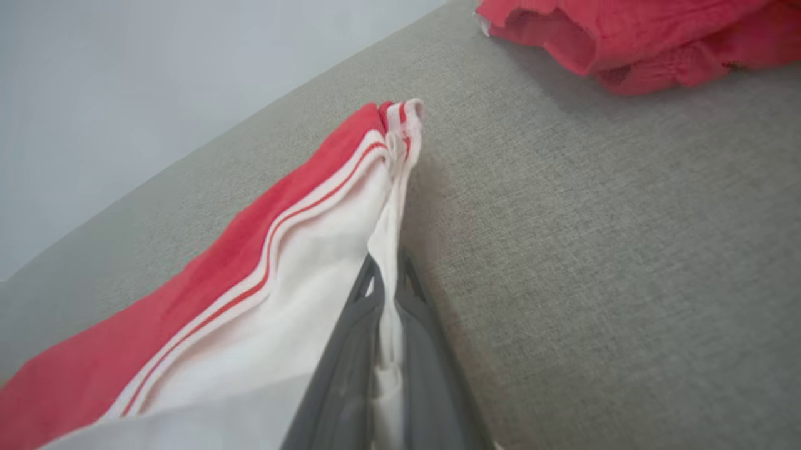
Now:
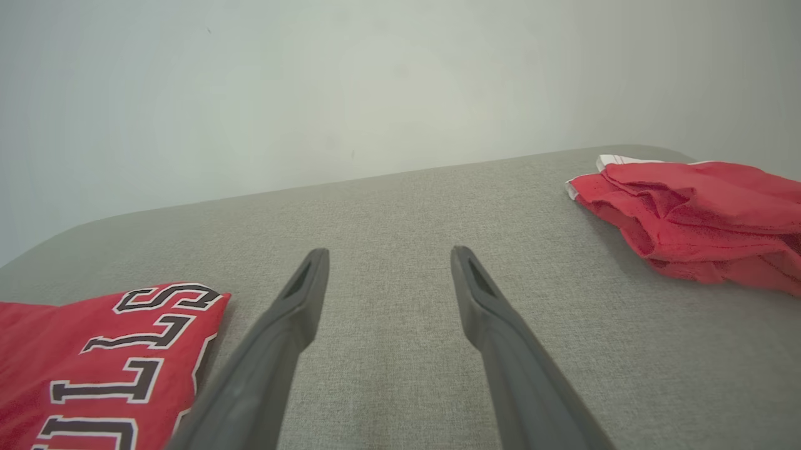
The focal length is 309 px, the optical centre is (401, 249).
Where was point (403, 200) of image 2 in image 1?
[278, 125]
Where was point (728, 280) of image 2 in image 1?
[731, 67]
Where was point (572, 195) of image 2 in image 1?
[485, 29]
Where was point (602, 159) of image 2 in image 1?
out of view
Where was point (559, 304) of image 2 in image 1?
[474, 198]
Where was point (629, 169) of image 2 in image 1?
out of view
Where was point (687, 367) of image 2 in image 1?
[689, 237]
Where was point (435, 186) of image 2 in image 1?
[318, 90]
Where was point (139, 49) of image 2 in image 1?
out of view
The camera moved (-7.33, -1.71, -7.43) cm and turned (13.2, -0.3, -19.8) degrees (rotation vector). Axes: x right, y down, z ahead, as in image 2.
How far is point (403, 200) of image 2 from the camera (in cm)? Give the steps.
Match in image 1: (278, 125)
Lens distortion: small
Corrected for the turn = (278, 125) rotated by (-13.2, 0.3, 19.8) degrees = (323, 170)
Shift in x = 323 - 403 = -80 px
Pixels from centre = 323 - 401 = -78 px
Depth = (focal length * move right - pixels from centre * move ahead) / shift = (309 * (-7.33) - (-78) * (-7.43)) / (-80) = (-2264.97 - 579.54) / (-80) = -2844.51 / (-80) = 35.6 cm
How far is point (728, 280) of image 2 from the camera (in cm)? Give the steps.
Match in image 1: (731, 67)
Lens distortion: too large to triangulate
Estimated depth ~ 19.1 cm
